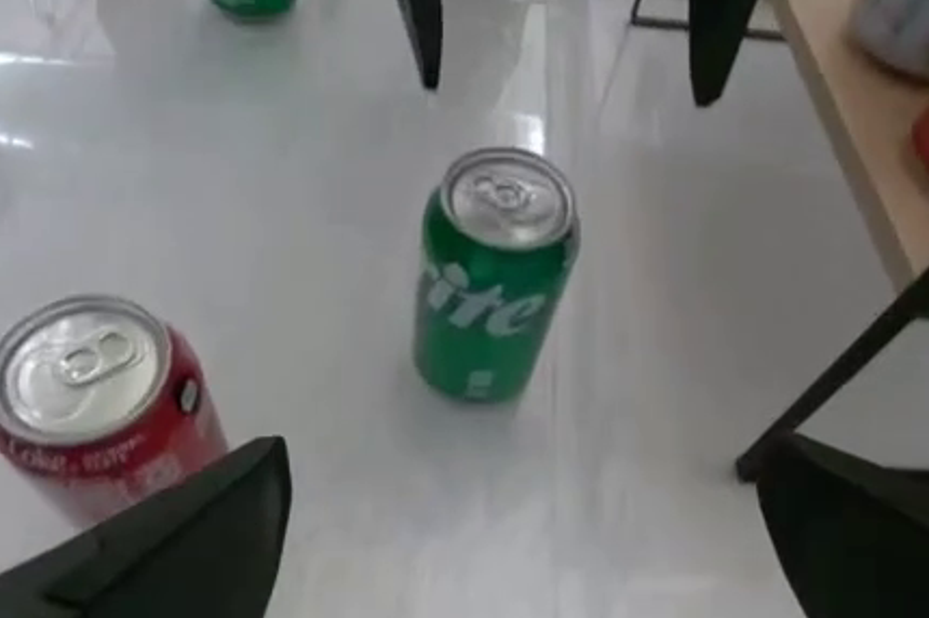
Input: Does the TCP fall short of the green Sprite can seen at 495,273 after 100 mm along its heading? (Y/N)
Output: Y
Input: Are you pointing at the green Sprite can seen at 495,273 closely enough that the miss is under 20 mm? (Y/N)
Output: Y
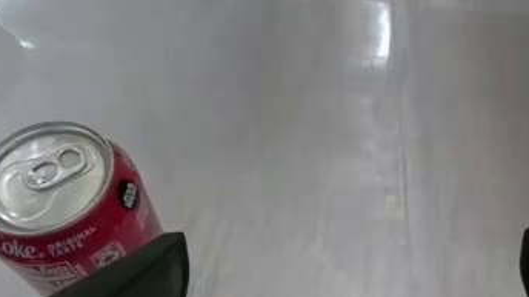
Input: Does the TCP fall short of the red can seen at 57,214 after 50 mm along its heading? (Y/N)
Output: Y
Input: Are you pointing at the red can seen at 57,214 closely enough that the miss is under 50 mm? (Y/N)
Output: N
